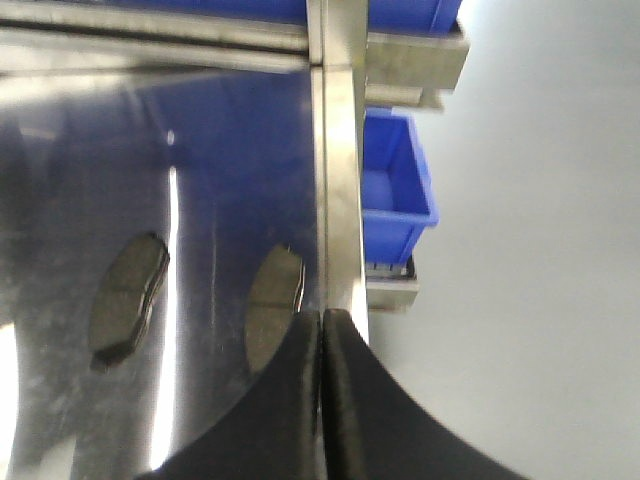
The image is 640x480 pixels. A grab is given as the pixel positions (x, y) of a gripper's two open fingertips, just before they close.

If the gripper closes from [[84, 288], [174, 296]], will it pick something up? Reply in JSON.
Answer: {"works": true}

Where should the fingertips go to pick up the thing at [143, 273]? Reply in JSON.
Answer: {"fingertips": [[90, 289], [168, 295]]}

